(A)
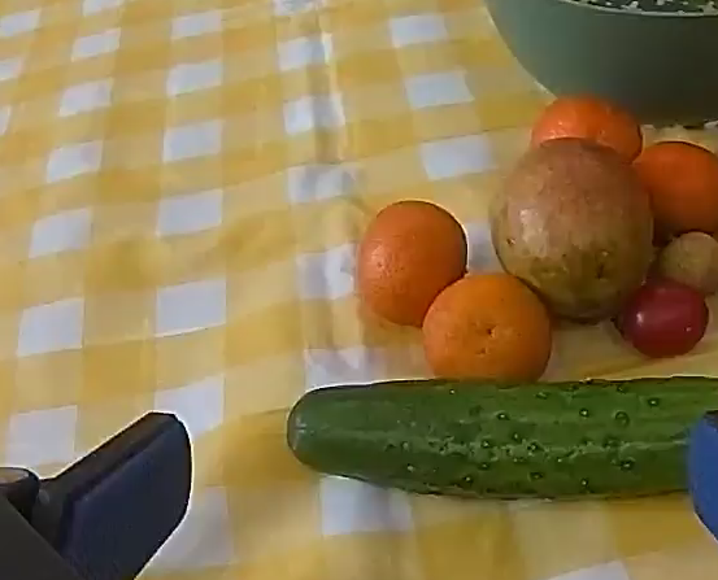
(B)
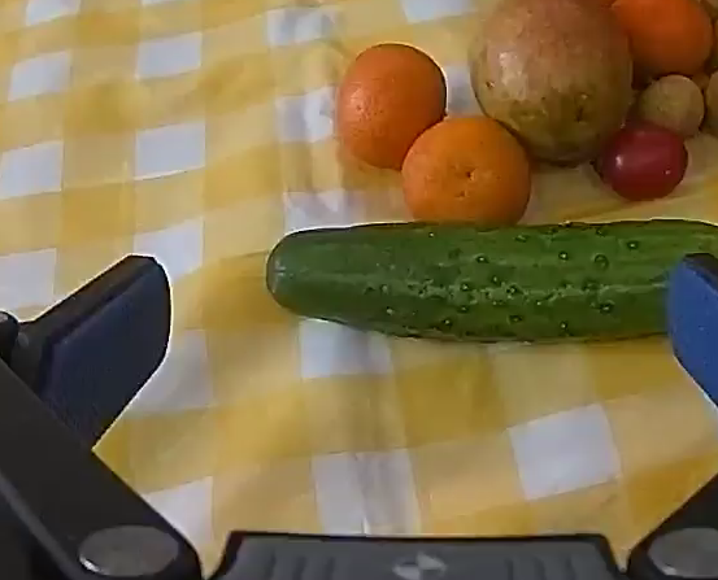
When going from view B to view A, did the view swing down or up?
Up
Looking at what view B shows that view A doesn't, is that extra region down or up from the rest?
Down
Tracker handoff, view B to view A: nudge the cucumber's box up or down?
Down
